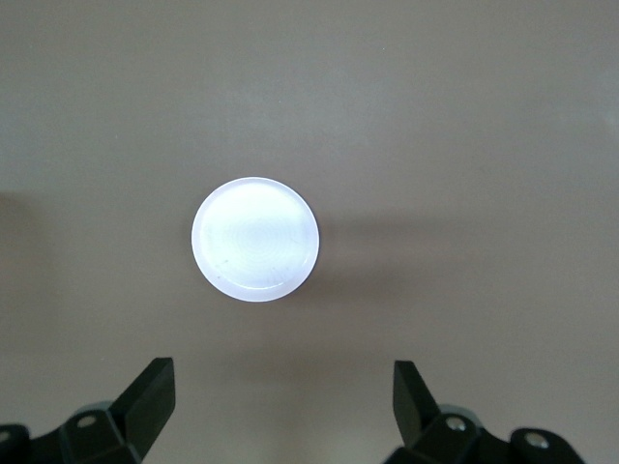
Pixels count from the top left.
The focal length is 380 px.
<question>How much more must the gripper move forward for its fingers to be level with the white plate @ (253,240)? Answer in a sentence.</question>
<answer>It's 39.2 centimeters.</answer>
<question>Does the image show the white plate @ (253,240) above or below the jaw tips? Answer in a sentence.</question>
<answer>The white plate @ (253,240) appears above the jaw tips in the image.</answer>
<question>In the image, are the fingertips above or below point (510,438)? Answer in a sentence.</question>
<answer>The fingertips appear above point (510,438) in the image.</answer>
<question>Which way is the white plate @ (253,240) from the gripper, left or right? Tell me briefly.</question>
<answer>Left, no doubt.</answer>
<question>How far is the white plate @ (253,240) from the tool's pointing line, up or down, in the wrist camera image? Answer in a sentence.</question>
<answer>The white plate @ (253,240) is 0.5 centimeters up.</answer>
